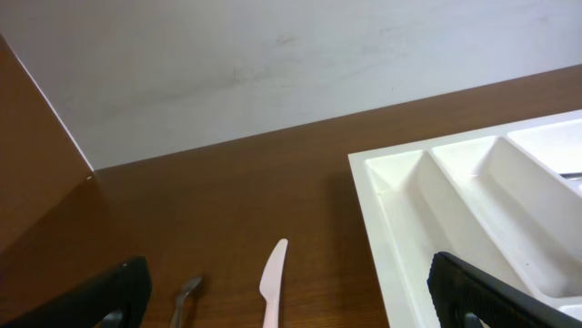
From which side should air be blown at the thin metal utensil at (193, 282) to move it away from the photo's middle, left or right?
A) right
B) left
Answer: A
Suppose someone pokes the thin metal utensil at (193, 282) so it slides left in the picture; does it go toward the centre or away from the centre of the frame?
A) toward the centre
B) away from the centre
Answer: B
